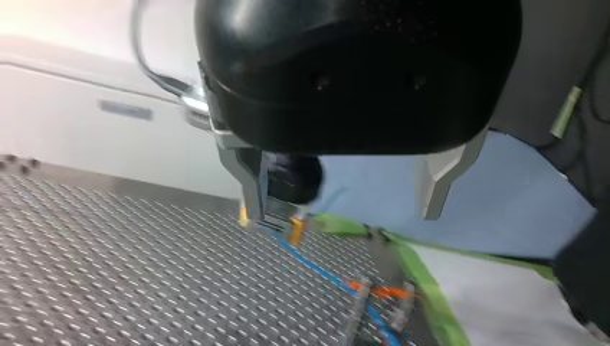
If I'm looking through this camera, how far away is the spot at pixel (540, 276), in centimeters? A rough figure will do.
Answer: 74 centimeters
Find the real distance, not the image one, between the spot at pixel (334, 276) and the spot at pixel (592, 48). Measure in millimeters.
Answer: 917 millimeters
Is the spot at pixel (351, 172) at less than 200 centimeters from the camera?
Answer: Yes
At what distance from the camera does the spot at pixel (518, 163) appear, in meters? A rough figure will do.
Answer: 1.05 meters
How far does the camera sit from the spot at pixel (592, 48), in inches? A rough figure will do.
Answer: 41 inches
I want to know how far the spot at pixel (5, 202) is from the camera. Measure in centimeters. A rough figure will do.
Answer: 51 centimeters
